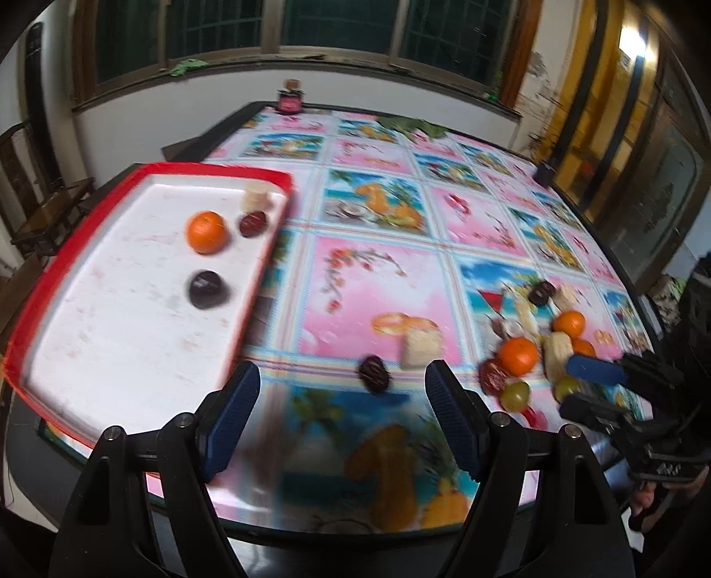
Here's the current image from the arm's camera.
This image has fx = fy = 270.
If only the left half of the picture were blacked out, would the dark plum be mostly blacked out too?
yes
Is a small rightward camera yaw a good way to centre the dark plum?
no
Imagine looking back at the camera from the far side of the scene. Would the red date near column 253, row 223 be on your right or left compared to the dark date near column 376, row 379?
right
